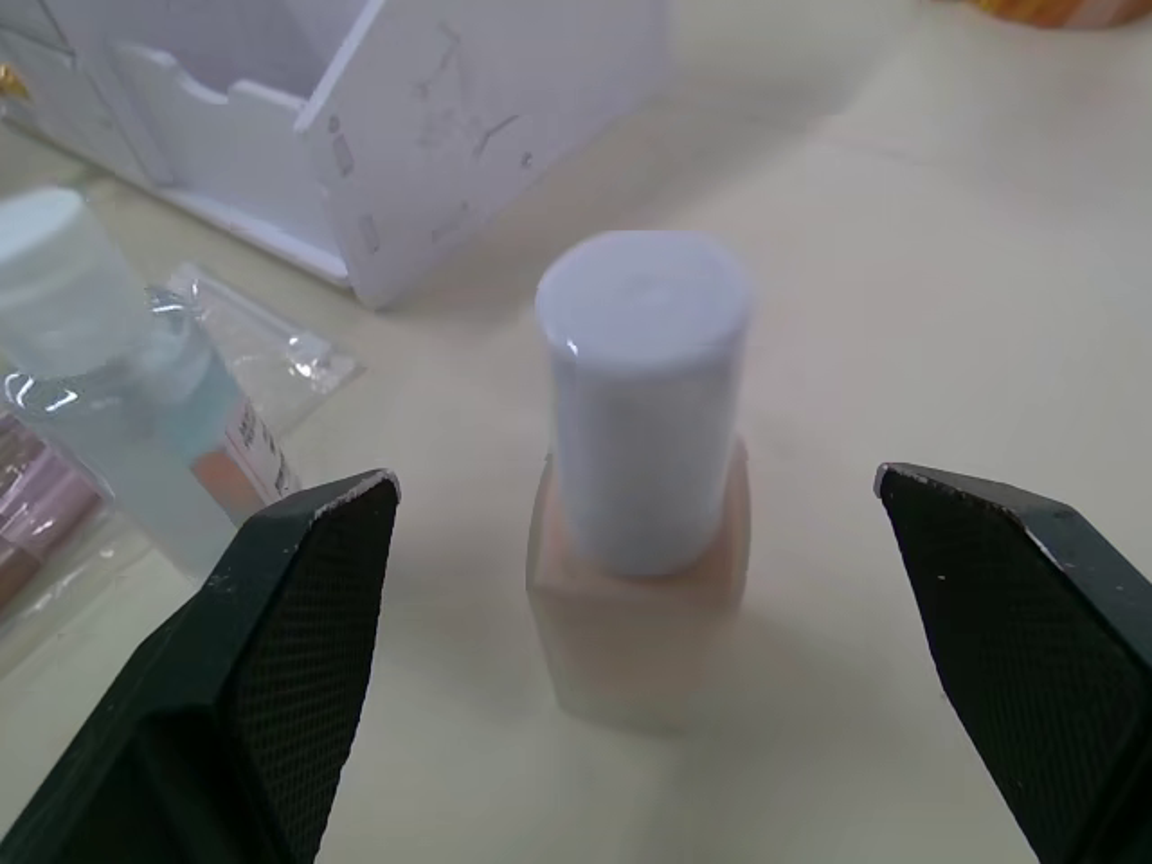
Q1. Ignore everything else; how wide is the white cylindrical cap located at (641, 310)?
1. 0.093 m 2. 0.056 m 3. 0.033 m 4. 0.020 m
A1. 4

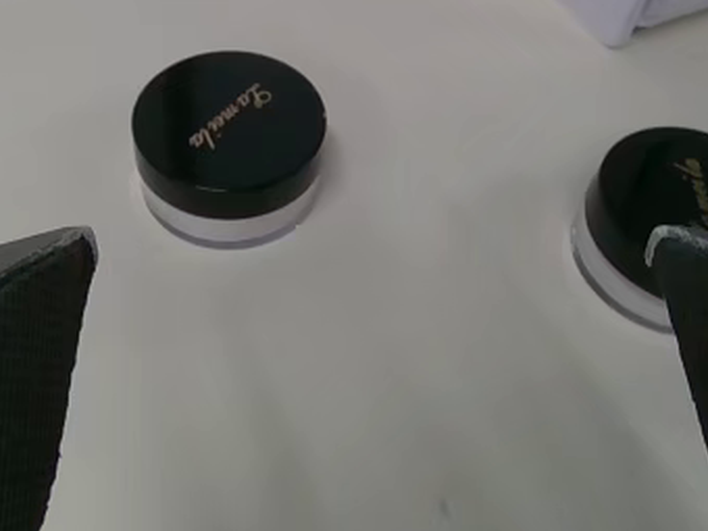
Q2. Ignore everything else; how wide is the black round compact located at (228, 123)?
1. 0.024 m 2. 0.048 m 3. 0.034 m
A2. 2

